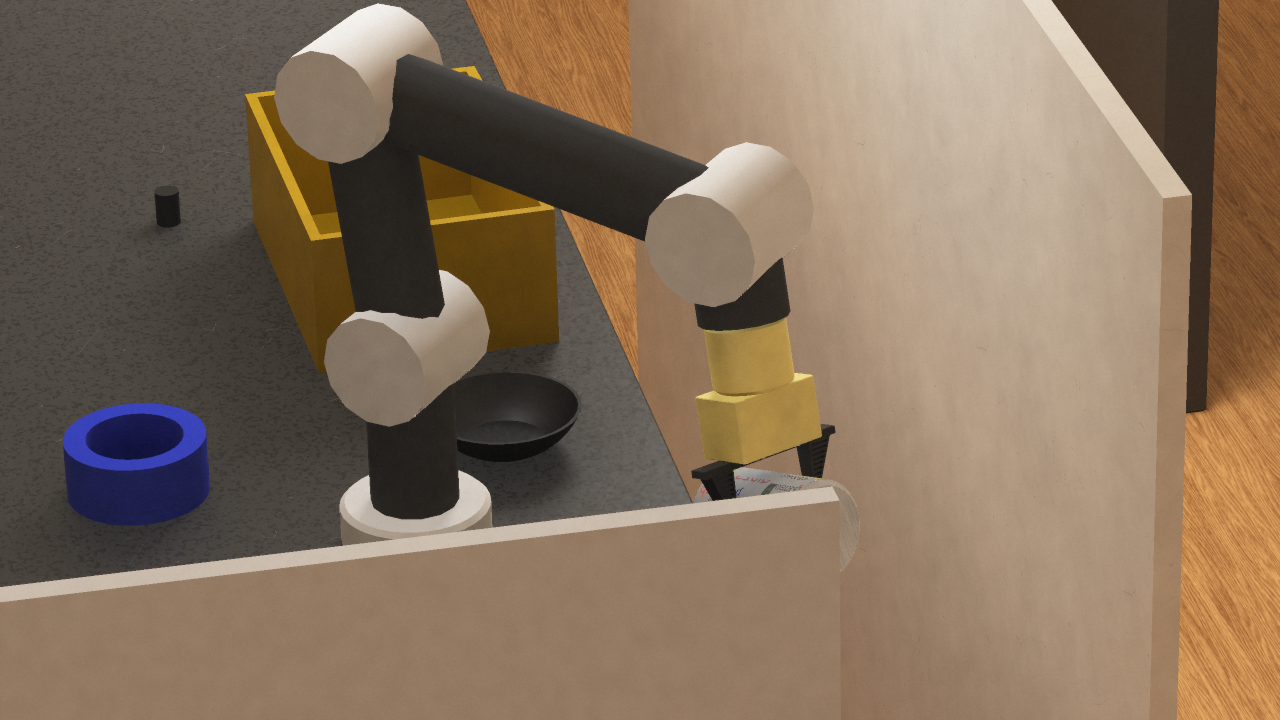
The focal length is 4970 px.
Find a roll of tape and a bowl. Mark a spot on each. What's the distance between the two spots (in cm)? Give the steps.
Roll of tape: pixel (136, 464), depth: about 379.5 cm
Bowl: pixel (512, 414), depth: about 394.1 cm
Difference across the image: about 28.6 cm
Depth difference = 394.1 - 379.5 = 14.6 cm
Straight-line distance = sqrt(difference across the image^2 + depth difference^2) = sqrt(28.6^2 + 14.6^2) = 32.1 cm
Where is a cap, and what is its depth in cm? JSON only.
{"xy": [167, 206], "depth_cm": 427.0}
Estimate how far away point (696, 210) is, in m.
3.51
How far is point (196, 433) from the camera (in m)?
3.84
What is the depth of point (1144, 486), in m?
3.41
